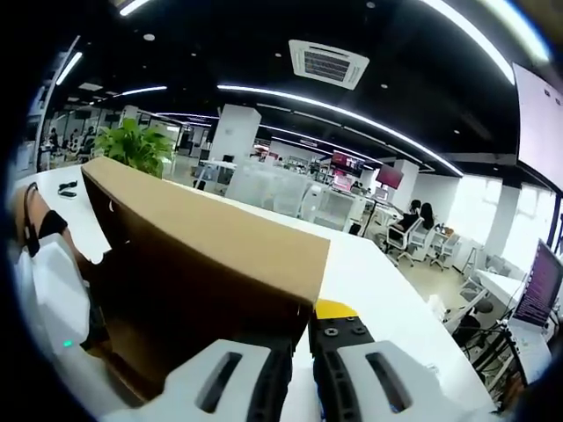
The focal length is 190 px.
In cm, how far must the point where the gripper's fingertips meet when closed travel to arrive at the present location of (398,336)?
36.5

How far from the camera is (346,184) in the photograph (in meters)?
3.434

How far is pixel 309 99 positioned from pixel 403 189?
341.5cm

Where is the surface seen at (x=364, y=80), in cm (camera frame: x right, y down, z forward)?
(109.2, -208.7, 218.2)

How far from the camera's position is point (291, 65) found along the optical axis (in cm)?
231.1

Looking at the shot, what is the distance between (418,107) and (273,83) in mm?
2762

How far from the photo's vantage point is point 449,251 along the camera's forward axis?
9.934ft

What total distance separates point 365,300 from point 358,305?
39 millimetres

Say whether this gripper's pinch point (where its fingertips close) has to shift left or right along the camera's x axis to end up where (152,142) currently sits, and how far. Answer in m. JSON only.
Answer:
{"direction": "left", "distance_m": 0.514}

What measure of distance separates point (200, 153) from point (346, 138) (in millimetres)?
4144

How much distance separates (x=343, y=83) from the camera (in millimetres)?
2320

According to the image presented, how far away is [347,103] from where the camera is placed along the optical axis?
3.125 m

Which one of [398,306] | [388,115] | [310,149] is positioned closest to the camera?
[398,306]

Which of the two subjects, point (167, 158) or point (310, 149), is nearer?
point (167, 158)

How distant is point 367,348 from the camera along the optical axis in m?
0.051

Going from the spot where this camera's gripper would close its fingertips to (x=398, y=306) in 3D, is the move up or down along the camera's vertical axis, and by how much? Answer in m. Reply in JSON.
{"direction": "down", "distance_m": 0.210}

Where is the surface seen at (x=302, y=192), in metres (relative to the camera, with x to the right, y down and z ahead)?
(0.048, -0.131, 1.129)

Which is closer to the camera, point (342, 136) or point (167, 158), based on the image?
point (167, 158)

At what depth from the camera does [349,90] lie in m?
2.662

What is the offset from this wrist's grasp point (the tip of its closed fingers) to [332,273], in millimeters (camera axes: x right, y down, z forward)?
(107, 127, 414)

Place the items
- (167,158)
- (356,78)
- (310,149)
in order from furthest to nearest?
(310,149)
(356,78)
(167,158)

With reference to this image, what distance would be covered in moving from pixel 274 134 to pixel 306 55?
2915 millimetres

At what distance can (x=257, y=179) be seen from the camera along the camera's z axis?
111.8cm

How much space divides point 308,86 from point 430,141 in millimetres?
2898

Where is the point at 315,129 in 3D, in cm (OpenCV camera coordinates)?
(56.9, -229.3, 463.6)

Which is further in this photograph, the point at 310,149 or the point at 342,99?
the point at 310,149

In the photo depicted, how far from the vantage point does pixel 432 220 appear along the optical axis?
2560mm
